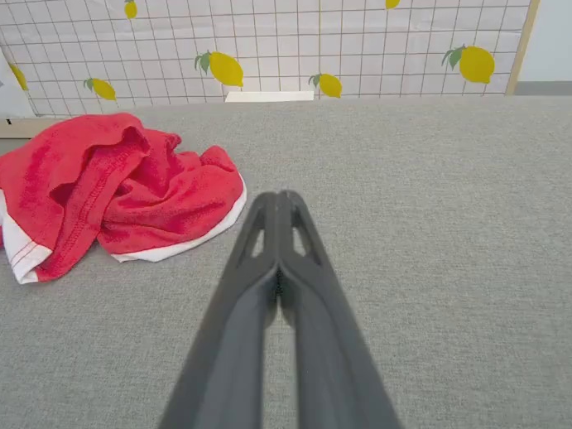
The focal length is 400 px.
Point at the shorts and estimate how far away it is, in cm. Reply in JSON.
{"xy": [97, 190], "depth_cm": 29.6}
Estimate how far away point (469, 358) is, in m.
0.22
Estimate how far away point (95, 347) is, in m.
0.25
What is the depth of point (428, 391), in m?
0.21
